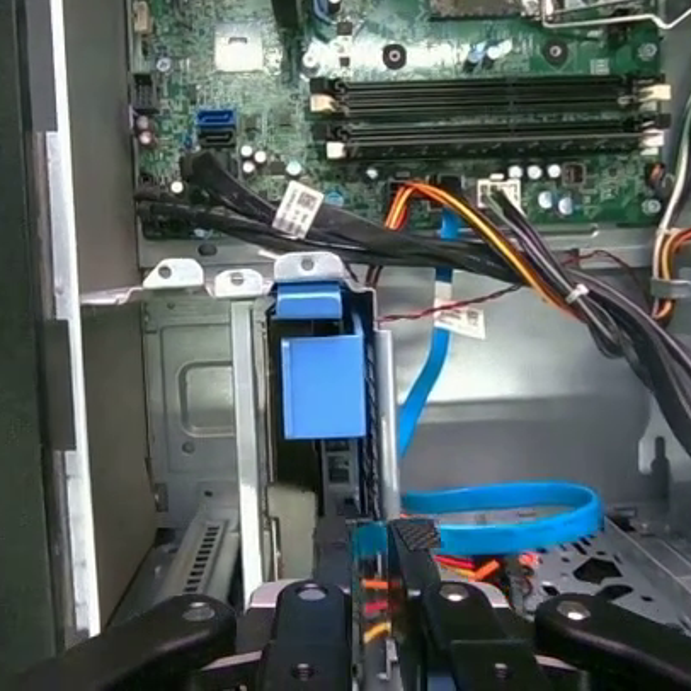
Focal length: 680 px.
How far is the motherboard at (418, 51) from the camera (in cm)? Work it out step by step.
True size ≈ 24.3 cm
Endpoints: (131, 51), (659, 51)
Size in the image = 659 - 131 = 528 px
Depth = focal length · true size / size in the image = 680 · 24.3 / 528 = 31.3 cm
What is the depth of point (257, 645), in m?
0.10
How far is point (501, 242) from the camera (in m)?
0.26
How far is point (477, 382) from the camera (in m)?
0.34
